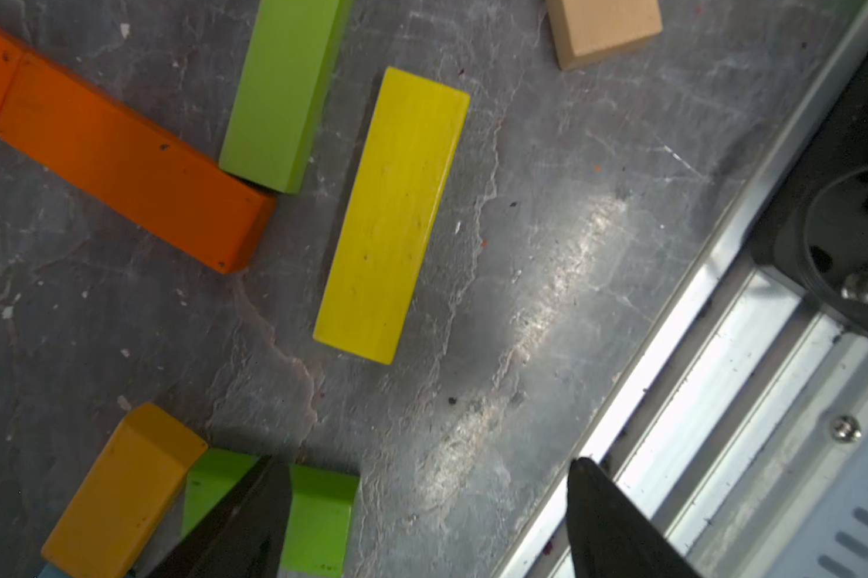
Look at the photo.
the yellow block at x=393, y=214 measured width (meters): 0.029
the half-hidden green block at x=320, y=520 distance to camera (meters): 0.138
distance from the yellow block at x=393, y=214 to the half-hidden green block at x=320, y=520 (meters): 0.104
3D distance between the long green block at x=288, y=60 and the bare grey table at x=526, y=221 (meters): 0.095
